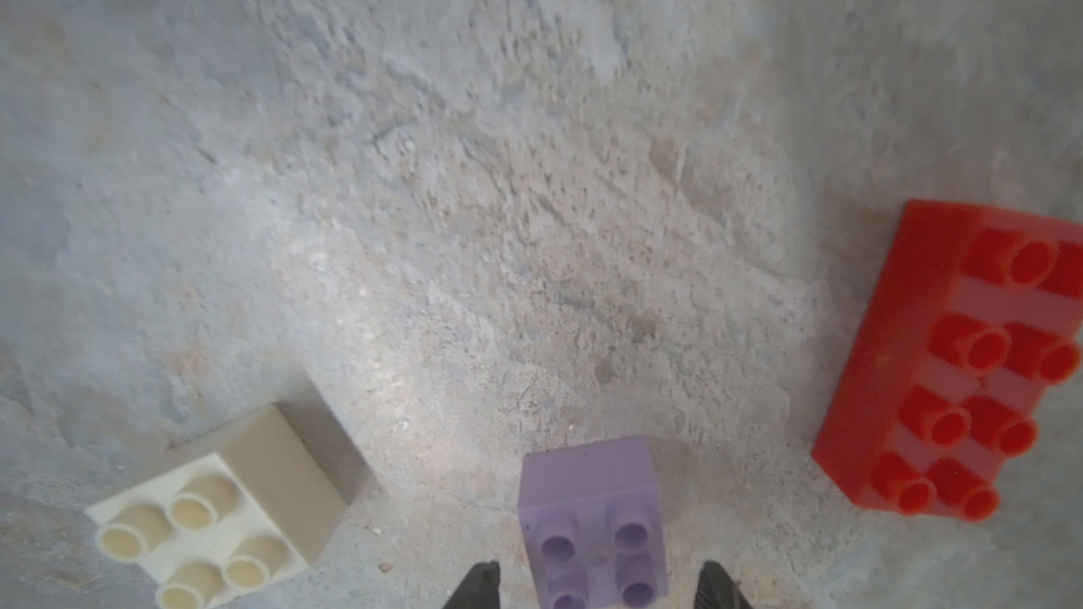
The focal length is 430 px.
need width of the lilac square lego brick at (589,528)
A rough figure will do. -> 3cm.
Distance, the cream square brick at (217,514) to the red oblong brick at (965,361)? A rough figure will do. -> 15cm.
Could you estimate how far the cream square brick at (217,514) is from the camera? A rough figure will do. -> 9cm.
